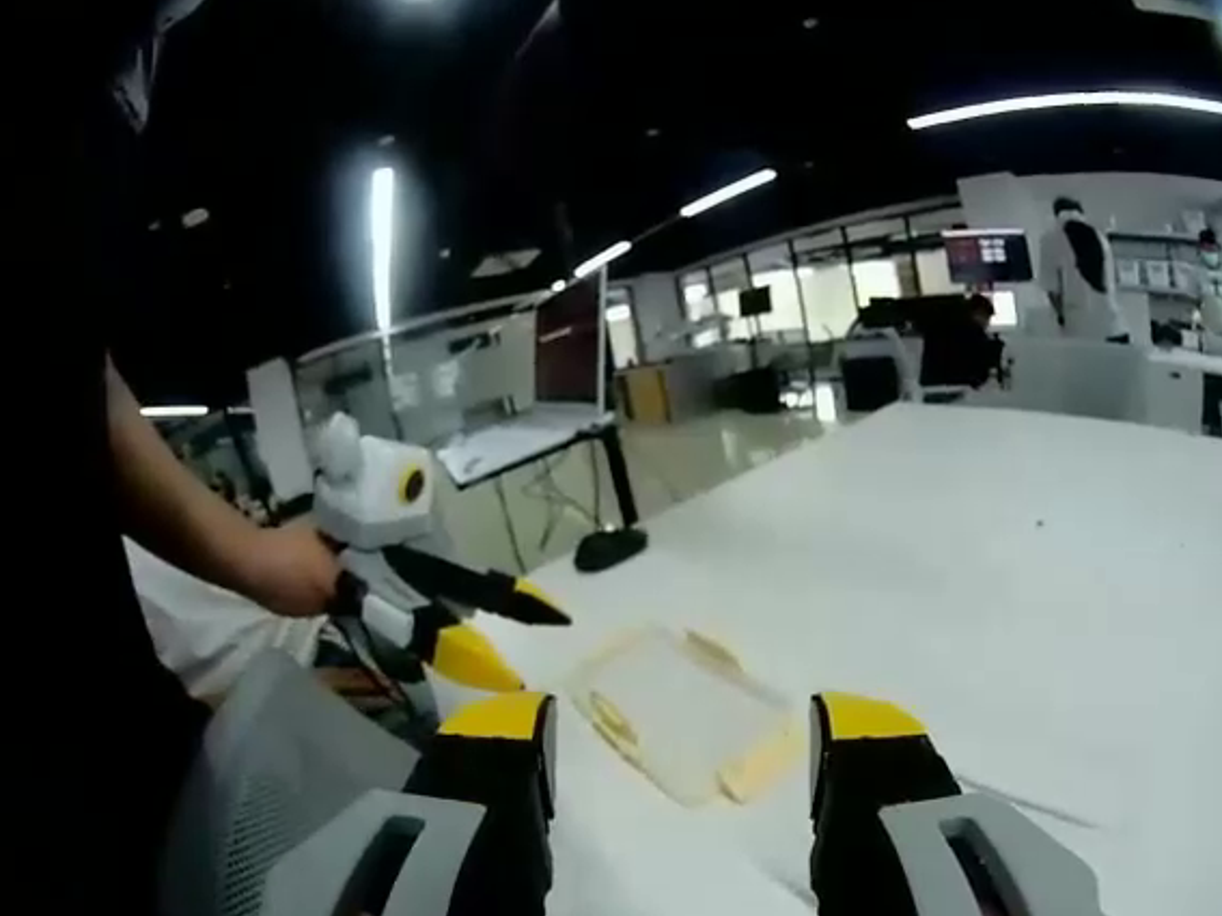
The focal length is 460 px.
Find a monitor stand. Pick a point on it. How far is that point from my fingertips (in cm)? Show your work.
Where the fingertips would meet: pixel (715, 667), depth ≈ 12.8 cm
Monitor stand: pixel (606, 537), depth ≈ 58.3 cm
Forward = object depth − fingertip depth = 58.3 − 12.8 = 45.5 cm
Right of the fingertips ≈ -10.3 cm
Down from the fingertips ≈ 1.8 cm
Straight-line distance = √(forward² + right² + down²) = √(45.5² + (-10.3)² + 1.8²) = 46.7 cm
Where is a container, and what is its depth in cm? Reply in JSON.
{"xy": [675, 705], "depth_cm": 31.5}
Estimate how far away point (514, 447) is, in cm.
70.7
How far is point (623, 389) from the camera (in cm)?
550.9
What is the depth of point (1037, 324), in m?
2.693
